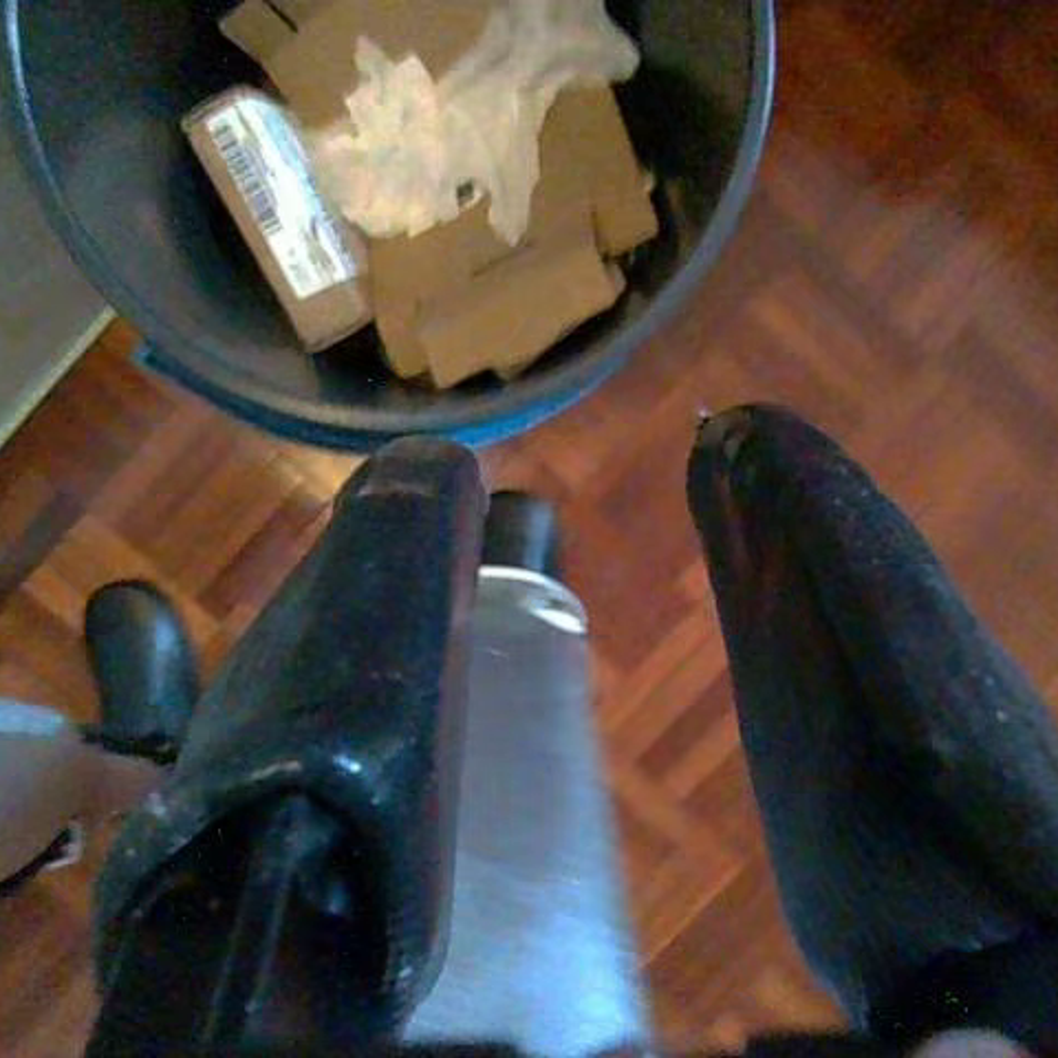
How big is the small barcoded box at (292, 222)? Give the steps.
True size ≈ 13.3 cm
Endpoints: (221, 95), (354, 332)
Apparent size = sqrt((354 - 221)^2 + (332 - 95)^2) = 272 px
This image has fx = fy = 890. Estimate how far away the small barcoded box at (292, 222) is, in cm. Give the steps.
Distance = focal length * true size / apparent size = 890 * 13.3 / 272 = 43.5 cm
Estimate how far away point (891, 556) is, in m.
0.07
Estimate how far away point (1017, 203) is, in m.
0.65
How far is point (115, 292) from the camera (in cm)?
36.1
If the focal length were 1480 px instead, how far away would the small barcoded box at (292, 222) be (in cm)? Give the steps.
Distance = focal length * true size / apparent size = 1480 * 13.3 / 272 = 72.4 cm
